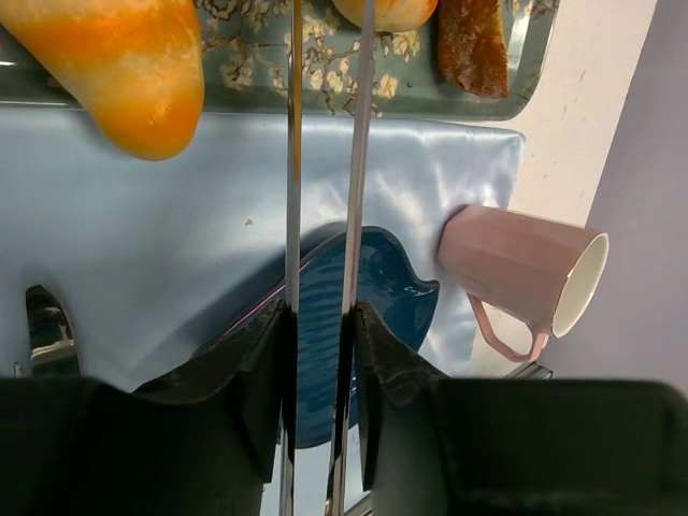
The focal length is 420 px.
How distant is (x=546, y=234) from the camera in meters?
0.30

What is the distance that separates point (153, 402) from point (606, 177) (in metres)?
0.75

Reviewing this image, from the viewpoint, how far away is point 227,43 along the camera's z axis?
0.18m

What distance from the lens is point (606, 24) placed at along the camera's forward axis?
0.44 m

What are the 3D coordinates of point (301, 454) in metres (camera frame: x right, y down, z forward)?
(-0.027, 0.153, 0.334)

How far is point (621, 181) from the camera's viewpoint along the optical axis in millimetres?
627

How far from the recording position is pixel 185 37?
0.13m

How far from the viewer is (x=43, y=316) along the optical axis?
174 mm

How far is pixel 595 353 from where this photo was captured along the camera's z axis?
70.6cm

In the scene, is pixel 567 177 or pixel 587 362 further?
pixel 587 362

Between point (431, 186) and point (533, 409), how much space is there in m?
0.30

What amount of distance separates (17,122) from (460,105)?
27.1 centimetres

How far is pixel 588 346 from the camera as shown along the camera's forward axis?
71.3cm

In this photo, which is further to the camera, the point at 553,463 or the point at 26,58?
the point at 26,58

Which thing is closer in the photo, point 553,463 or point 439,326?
point 553,463

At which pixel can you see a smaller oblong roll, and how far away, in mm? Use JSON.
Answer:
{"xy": [118, 66], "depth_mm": 124}

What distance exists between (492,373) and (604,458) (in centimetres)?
60.3

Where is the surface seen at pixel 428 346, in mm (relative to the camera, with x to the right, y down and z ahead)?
(90, 82, 409)
